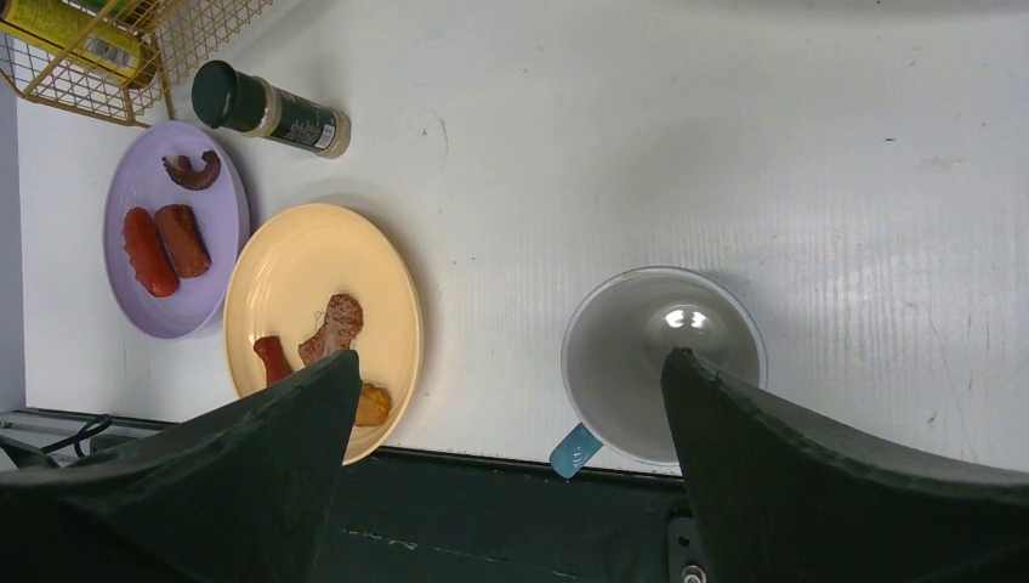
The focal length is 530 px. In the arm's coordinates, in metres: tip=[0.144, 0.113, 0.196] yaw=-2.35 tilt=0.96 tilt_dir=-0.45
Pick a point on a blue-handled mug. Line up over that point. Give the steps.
Blue-handled mug: pixel (659, 309)
Spot straight below the gripper: (626, 330)
Gap right in the picture: about 0.011 m
Gap up in the picture: about 0.011 m
Picture right, in the arm's axes = (cos(yaw), sin(yaw)) = (cos(-2.35), sin(-2.35)) = (-0.703, -0.711)
Picture up, in the arm's axes = (-sin(yaw), cos(yaw)) = (0.711, -0.703)
Move = gap right * picture right + gap up * picture up = 0.011 * (-0.703, -0.711) + 0.011 * (0.711, -0.703) = (0.000, -0.016) m
New position = tip + move = (0.144, 0.113) + (0.000, -0.016) = (0.144, 0.097) m
Distance to move = sqrt(0.000^2 + (-0.016)^2) = 0.016 m
Lined up before the move (within 0.02 m)? 0.016 < 0.02, so yes
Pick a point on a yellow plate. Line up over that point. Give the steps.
Yellow plate: pixel (319, 254)
Spot straight below the gripper: (626, 330)
Gap right in the picture: about -0.255 m
Gap up in the picture: about 0.053 m
Picture right, in the arm's axes = (cos(yaw), sin(yaw)) = (cos(-2.35), sin(-2.35)) = (-0.703, -0.711)
Picture up, in the arm's axes = (-sin(yaw), cos(yaw)) = (0.711, -0.703)
Move = gap right * picture right + gap up * picture up = -0.255 * (-0.703, -0.711) + 0.053 * (0.711, -0.703) = (0.217, 0.144) m
New position = tip + move = (0.144, 0.113) + (0.217, 0.144) = (0.361, 0.257) m
Distance to move = sqrt(0.217^2 + 0.144^2) = 0.260 m
Lined up before the move (within 0.02 m)? 0.260 >= 0.02, so no
